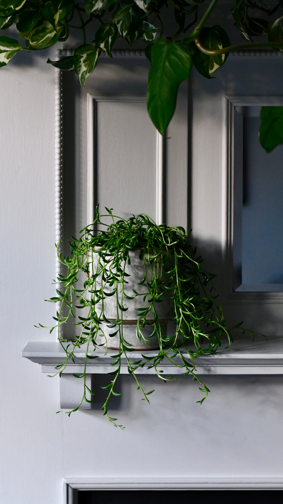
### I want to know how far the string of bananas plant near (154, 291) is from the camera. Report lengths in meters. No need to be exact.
Close to 0.70 m.

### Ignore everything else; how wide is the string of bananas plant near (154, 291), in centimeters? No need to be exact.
Roughly 32 cm.

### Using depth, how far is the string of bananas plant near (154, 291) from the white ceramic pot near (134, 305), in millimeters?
I'd say 42 mm.

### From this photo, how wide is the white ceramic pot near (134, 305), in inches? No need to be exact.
Looks like 5 in.

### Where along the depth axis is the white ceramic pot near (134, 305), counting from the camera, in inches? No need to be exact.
Estimated at 28 in.

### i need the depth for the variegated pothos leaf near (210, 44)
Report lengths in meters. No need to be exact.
That's 0.71 m.

